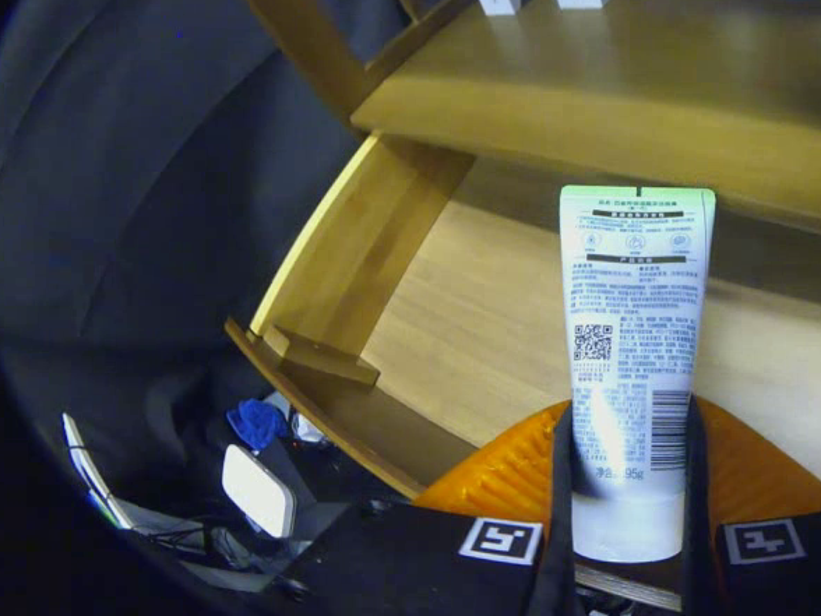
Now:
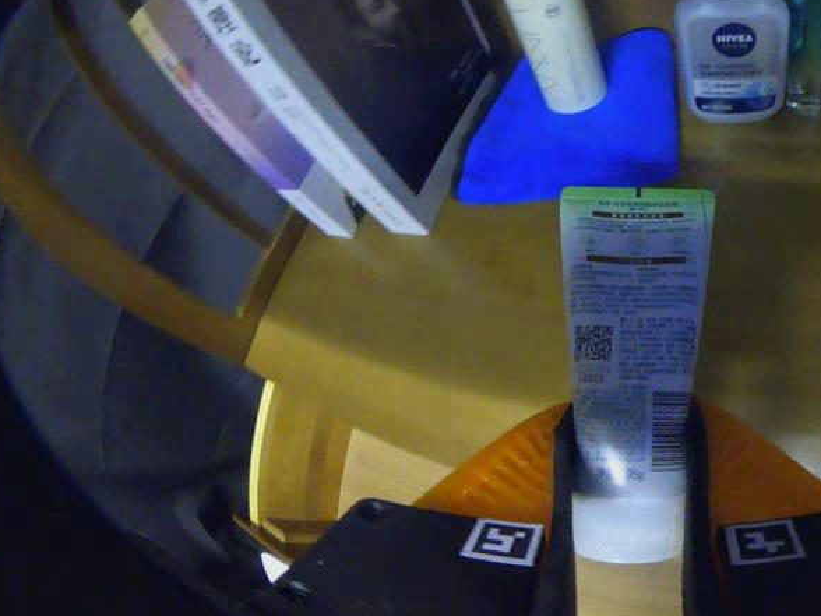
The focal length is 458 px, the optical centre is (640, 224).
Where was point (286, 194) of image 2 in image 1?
out of view
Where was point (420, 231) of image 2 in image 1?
[595, 3]
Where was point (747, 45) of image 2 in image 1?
out of view
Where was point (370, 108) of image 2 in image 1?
out of view
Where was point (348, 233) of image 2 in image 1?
[512, 14]
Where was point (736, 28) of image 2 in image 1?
out of view
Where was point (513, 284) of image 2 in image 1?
[687, 40]
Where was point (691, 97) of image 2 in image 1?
out of view
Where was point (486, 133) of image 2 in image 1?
out of view
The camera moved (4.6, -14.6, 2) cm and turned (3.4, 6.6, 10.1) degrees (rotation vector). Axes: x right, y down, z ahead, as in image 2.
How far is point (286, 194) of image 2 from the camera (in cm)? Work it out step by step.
In image 1: out of view, so can't triangulate
Depth ~ 23.3 cm
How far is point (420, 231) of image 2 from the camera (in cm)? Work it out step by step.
In image 1: (595, 3)
Lens distortion: too large to triangulate
Depth ~ 26.3 cm
